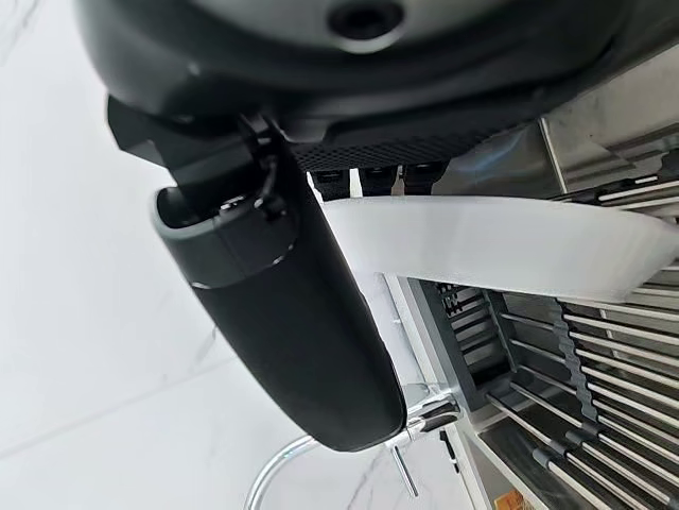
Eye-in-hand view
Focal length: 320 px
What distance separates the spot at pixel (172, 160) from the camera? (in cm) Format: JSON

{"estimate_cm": 5.2}

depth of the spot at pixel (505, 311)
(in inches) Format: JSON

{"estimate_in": 13.3}

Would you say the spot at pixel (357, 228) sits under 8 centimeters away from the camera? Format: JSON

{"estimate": false}

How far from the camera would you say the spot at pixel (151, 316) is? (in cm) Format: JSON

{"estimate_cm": 44.7}

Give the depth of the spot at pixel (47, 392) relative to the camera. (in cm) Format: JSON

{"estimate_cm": 42.8}

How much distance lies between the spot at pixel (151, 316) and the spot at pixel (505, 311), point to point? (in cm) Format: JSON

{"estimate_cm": 45.3}

